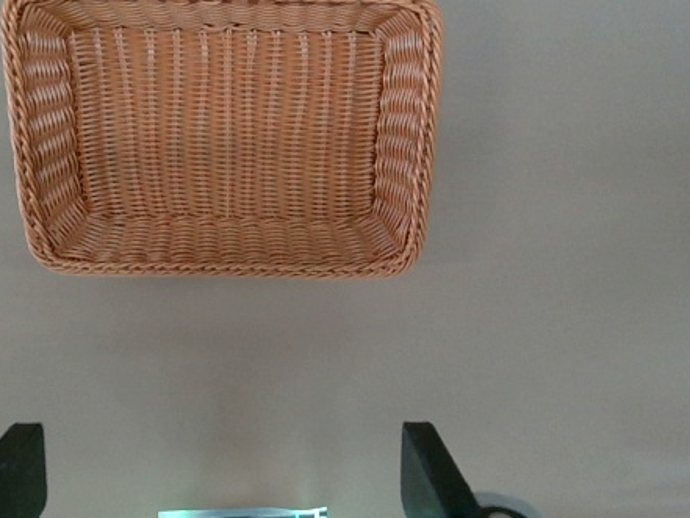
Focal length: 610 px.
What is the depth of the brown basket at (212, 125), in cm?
49.1
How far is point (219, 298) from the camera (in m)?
0.604
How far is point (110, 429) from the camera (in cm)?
64.7
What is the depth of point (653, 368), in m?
0.642
